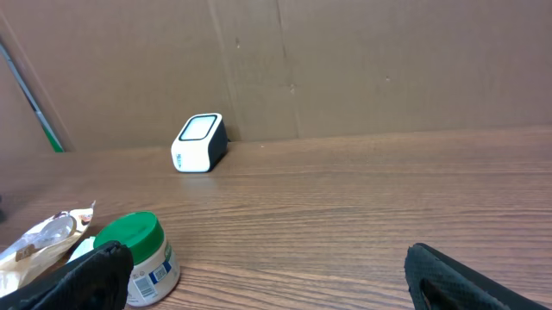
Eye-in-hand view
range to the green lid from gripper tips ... 25.5 centimetres
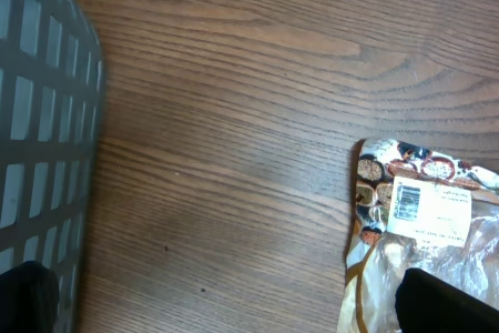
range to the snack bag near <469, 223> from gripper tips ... 22.2 centimetres
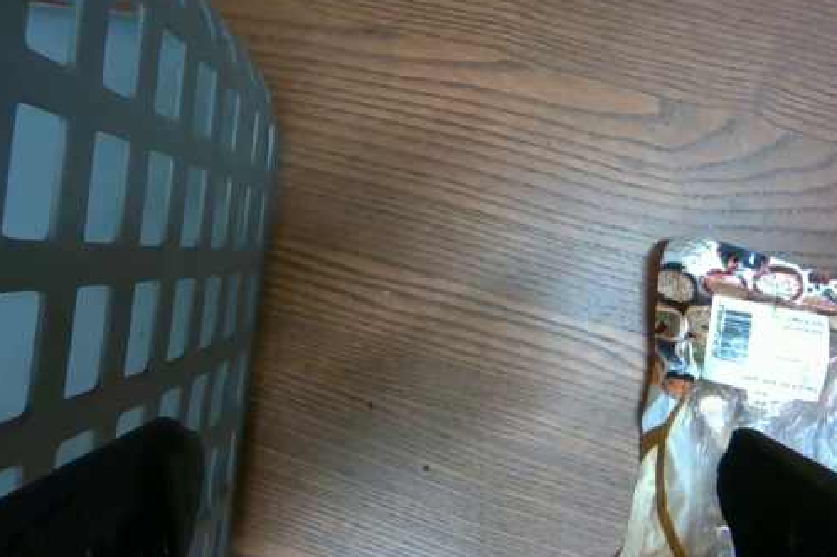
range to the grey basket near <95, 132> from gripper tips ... 10.7 centimetres
